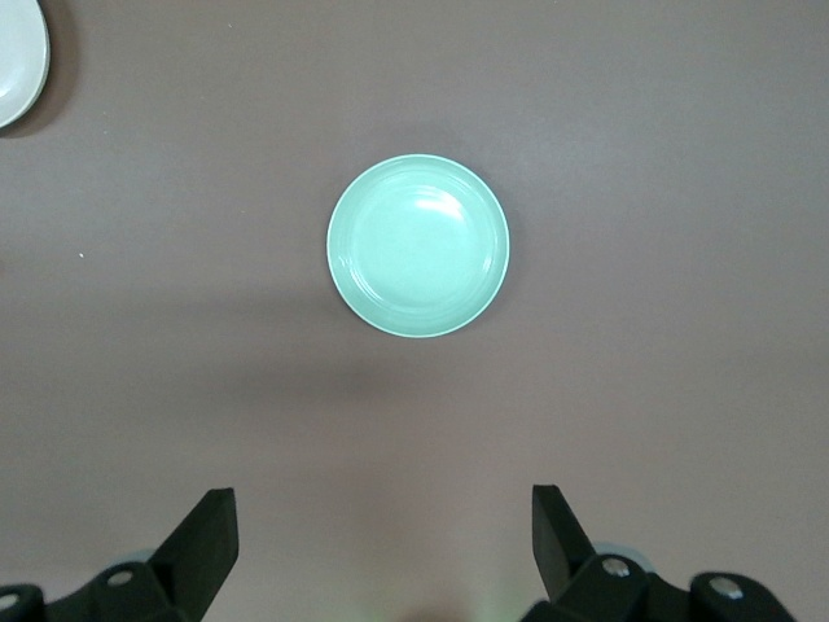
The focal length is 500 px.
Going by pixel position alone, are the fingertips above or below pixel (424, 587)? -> In the picture, the fingertips are above pixel (424, 587).
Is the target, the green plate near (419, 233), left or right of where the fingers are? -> The green plate near (419, 233)? right.
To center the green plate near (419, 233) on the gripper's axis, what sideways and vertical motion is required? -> Shift 0.017 meters to the right and 0.101 meters up.
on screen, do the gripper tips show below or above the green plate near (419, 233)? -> In the picture, the gripper tips are below the green plate near (419, 233).
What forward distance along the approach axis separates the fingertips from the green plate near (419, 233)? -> Still 0.408 meters.
